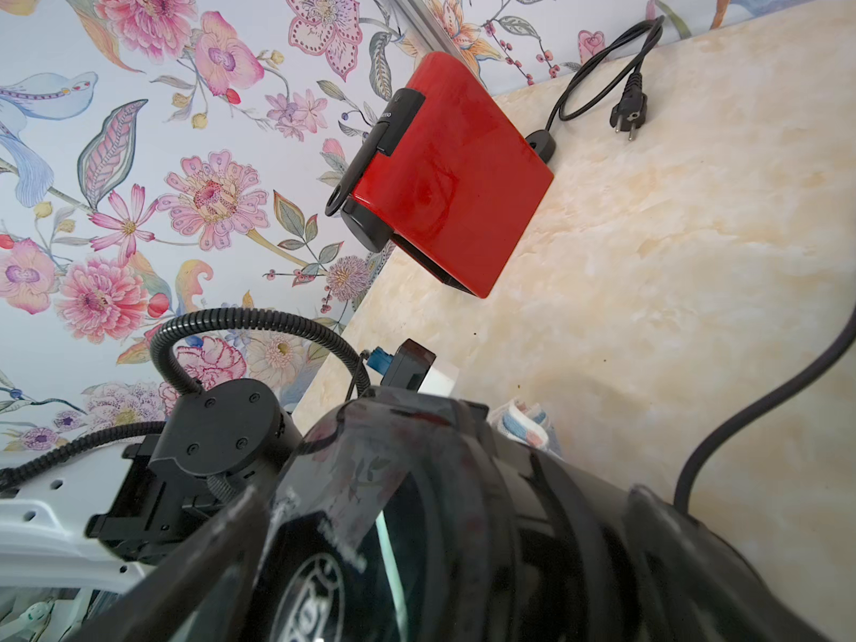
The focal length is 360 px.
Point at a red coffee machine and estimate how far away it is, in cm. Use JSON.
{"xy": [444, 177], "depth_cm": 39.8}
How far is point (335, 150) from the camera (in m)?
0.68
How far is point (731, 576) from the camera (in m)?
0.07
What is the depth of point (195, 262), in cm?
60.8
